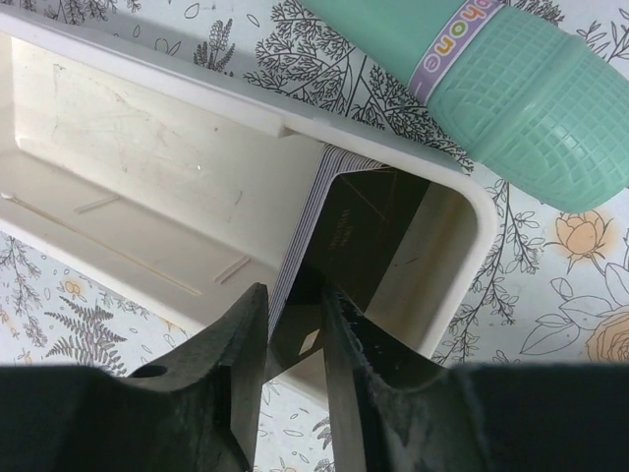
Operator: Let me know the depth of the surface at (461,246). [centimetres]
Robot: Roughly 13.5 centimeters.
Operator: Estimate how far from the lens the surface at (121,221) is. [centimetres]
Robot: It's about 21.5 centimeters away.
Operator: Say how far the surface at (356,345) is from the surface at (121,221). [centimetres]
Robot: Just about 17.0 centimeters.
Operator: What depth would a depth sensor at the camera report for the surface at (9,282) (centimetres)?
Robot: That's 31.0 centimeters.
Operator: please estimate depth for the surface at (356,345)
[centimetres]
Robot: Its depth is about 8.9 centimeters.
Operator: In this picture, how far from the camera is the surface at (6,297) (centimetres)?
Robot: Looks like 31.8 centimeters.
